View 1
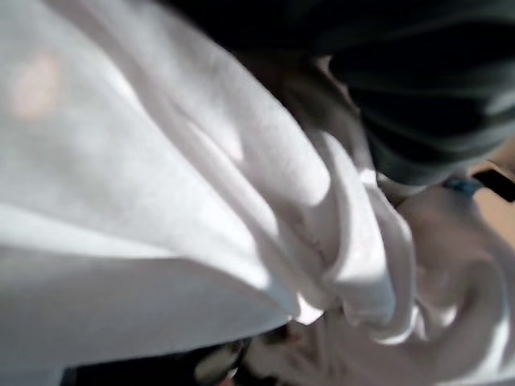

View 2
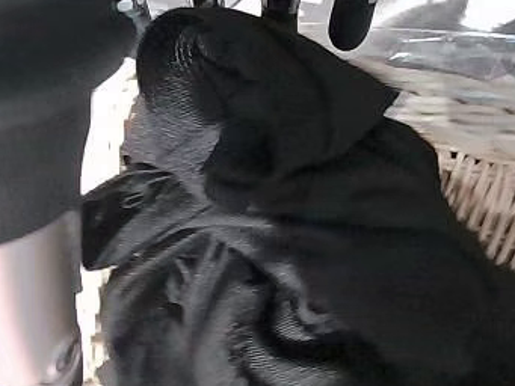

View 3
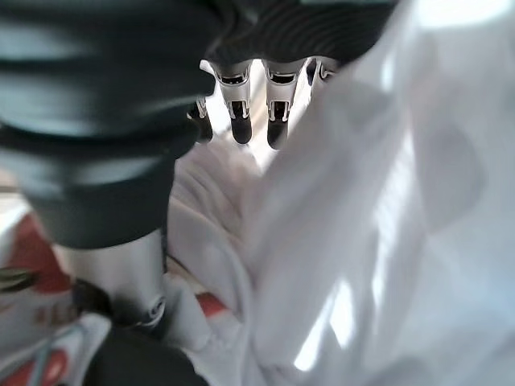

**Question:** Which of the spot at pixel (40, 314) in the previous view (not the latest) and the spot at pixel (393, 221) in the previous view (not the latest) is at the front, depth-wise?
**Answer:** the spot at pixel (40, 314) in the previous view (not the latest)

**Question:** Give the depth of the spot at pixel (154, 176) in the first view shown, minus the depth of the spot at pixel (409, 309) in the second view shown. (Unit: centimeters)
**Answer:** -6.3 centimeters

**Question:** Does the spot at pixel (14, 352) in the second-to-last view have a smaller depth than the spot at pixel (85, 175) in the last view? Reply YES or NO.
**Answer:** NO

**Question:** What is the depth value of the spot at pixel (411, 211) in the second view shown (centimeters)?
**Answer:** approx. 12.9 centimeters

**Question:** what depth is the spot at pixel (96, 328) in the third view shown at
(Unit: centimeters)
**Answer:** approx. 7.8 centimeters

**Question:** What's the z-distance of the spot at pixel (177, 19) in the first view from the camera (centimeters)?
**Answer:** approx. 6.2 centimeters

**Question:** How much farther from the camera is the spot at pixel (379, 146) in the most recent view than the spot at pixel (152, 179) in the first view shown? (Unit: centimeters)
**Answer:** 6.2 centimeters

